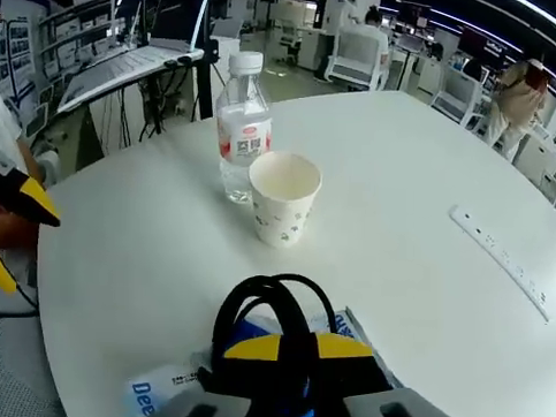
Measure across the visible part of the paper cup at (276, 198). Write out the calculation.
Real span ~ 9.4 cm
Edges: (261, 239), (293, 155)
Span in pixels = sqrt((293 - 261)**2 + (239 - 155)**2) = 90 px
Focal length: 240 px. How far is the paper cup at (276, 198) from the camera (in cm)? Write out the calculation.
Depth = focal length * real span / span in pixels = 240 * 9.4 / 90 = 25.1 cm
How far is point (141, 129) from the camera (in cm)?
140.8
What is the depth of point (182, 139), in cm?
39.1
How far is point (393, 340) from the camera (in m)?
0.204
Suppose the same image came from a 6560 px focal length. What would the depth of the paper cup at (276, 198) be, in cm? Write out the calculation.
Depth = focal length * real span / span in pixels = 6560 * 9.4 / 90 = 685.2 cm
